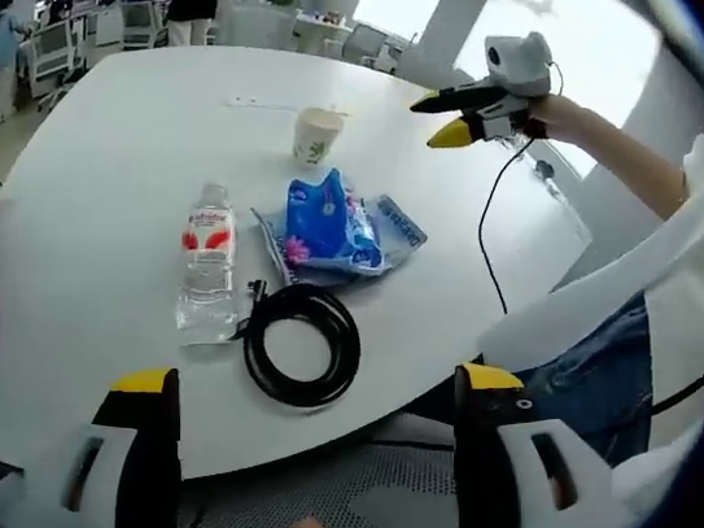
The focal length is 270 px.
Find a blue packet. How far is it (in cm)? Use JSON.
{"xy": [335, 228], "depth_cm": 30.0}
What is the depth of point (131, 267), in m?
0.237
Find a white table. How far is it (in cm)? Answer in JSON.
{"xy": [101, 190], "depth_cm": 27.6}
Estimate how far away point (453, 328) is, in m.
0.310
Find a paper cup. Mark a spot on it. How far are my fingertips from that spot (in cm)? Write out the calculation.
Where the fingertips would meet: at (312, 356), depth ~ 12.4 cm
Paper cup: at (316, 136), depth ~ 36.2 cm
Ahead = object depth - fingertip depth = 36.2 - 12.4 = 23.8 cm
Right of the fingertips ~ 0.2 cm
Down from the fingertips ~ -21.0 cm
Distance = sqrt(ahead**2 + right**2 + down**2) = sqrt(23.8**2 + 0.2**2 + (-21.0)**2) = 31.7 cm
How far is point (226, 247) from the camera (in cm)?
22.7
